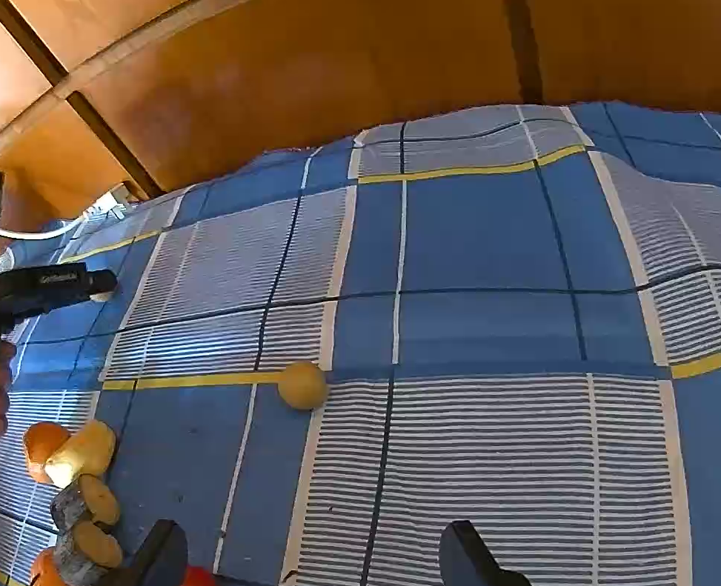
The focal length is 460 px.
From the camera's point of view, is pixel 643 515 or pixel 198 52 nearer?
pixel 643 515

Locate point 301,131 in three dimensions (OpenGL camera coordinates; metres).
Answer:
(-0.049, 0.151, -0.399)

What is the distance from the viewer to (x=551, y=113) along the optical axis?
1.034 feet

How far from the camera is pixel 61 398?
0.287 meters

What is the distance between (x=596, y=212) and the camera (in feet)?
0.790

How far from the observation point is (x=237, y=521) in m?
0.192

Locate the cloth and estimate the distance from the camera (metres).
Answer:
(507,301), 0.227 metres

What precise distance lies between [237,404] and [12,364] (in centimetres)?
27.7

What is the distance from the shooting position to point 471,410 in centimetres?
19.6

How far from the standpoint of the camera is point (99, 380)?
0.285 metres

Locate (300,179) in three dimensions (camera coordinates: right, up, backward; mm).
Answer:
(-45, 90, -350)

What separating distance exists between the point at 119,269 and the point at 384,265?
0.249m

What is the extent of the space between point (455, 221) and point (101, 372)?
0.866ft

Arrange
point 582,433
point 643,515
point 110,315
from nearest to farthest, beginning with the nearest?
point 643,515, point 582,433, point 110,315

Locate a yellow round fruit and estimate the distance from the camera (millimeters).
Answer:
(301,384), 216 millimeters

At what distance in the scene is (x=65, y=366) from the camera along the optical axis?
1.010 feet

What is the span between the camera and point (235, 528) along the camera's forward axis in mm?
189

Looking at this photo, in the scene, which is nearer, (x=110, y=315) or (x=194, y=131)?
(x=110, y=315)

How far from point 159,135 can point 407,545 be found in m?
0.414
